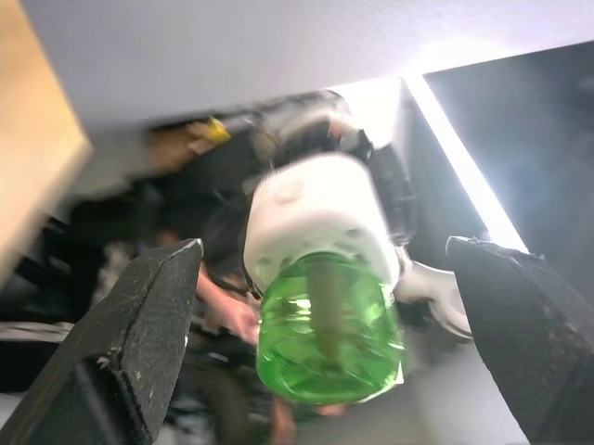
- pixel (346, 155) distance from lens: 15.3 cm
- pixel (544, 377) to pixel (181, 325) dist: 7.1 cm
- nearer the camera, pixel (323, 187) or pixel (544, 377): pixel (544, 377)
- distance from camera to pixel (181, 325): 8.1 cm
